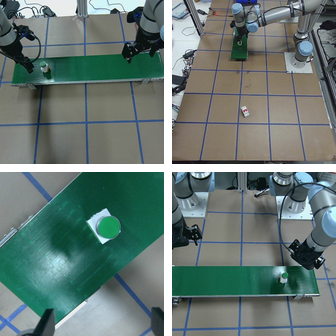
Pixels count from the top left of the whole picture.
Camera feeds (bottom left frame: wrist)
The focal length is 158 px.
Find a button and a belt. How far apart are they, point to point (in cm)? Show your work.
Button: at (106, 228), depth ≈ 21.8 cm
Belt: at (64, 257), depth ≈ 24.1 cm
Offset in the image plane ≈ 7.3 cm
Depth offset = 24.1 - 21.8 = 2.3 cm
Straight-line distance = √(offset in the image plane² + depth offset²) = √(7.3² + 2.3²) = 7.7 cm
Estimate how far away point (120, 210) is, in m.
0.233
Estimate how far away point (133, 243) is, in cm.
24.5
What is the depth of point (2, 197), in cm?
28.0
